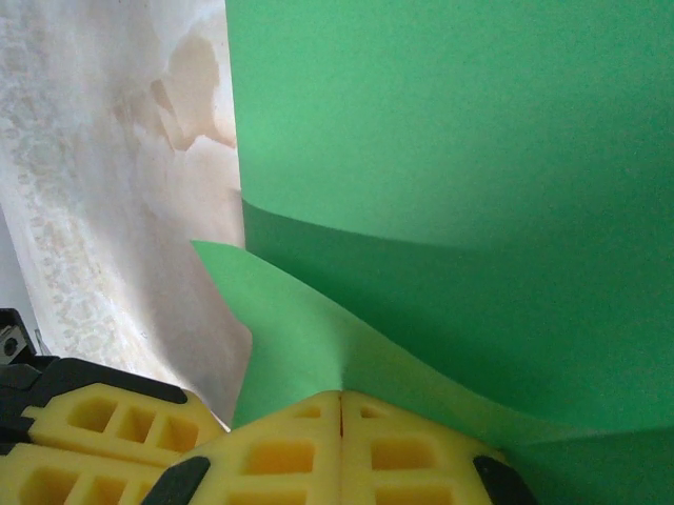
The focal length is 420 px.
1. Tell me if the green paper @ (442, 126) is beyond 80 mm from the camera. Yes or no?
no
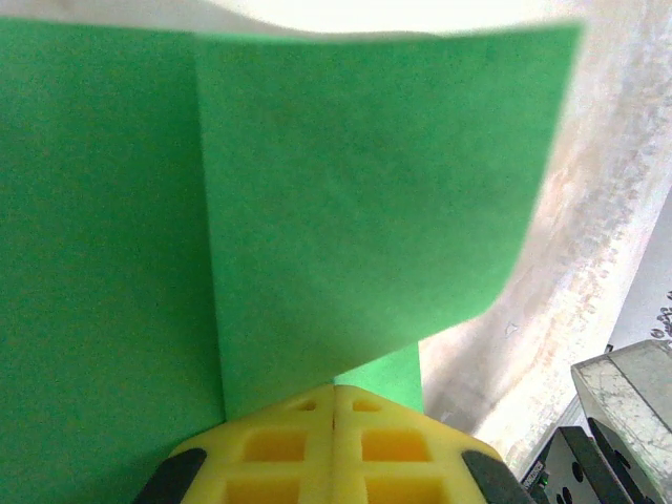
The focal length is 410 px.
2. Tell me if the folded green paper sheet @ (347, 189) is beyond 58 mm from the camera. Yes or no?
yes
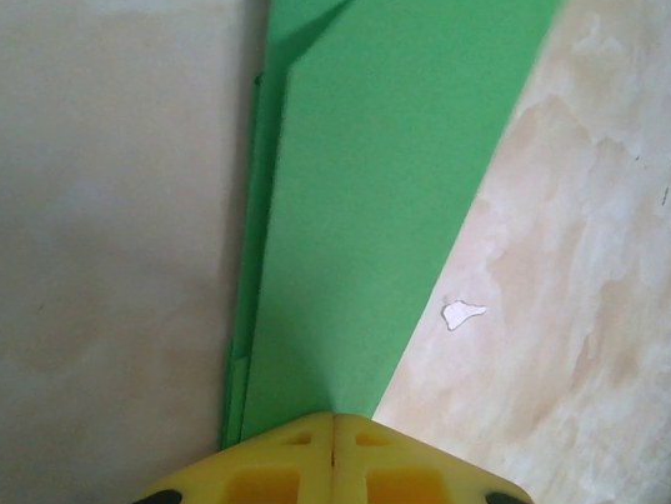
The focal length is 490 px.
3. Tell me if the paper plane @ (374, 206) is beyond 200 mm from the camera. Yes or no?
no
